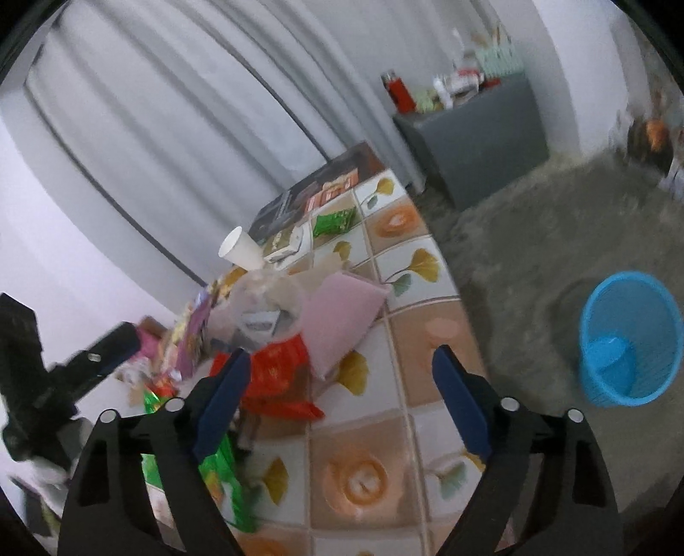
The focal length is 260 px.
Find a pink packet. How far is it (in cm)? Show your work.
Pixel: (342, 317)
Edge pixels: (306, 362), (360, 276)
Apparent size = sqrt((360 - 306)**2 + (362 - 276)**2) = 102 px
Real size ~ 10.5 cm
Depth = focal length * real size / apparent size = 260 * 10.5 / 102 = 26.8 cm
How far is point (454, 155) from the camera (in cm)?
80.4
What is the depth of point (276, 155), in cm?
95.6
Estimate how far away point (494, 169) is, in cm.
84.1
